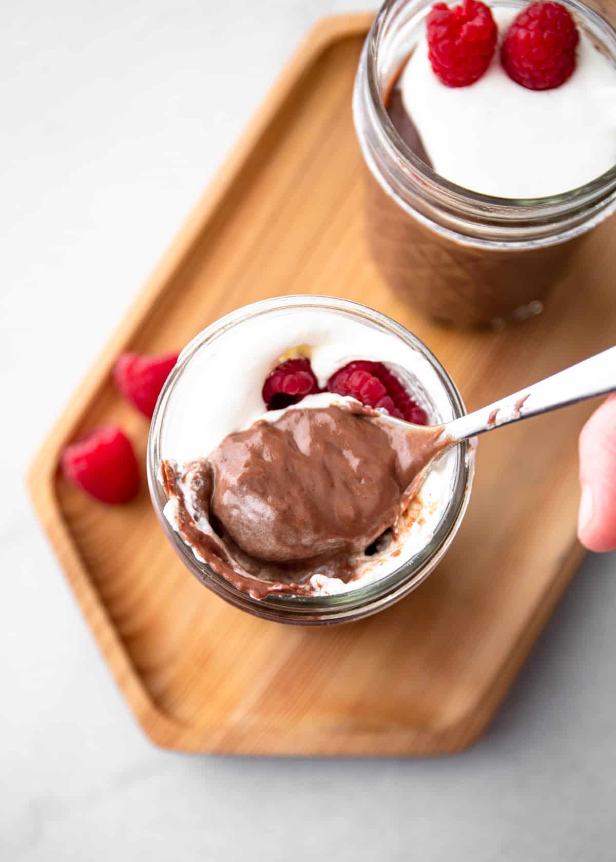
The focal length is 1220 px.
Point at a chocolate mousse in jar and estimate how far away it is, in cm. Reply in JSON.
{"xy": [305, 461], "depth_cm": 26.6}
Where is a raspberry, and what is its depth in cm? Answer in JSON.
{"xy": [377, 390], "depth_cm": 28.0}
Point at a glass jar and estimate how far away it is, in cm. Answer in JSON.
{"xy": [427, 396], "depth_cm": 28.6}
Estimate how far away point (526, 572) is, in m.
0.337
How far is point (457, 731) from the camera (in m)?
0.335
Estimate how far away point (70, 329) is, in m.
0.375
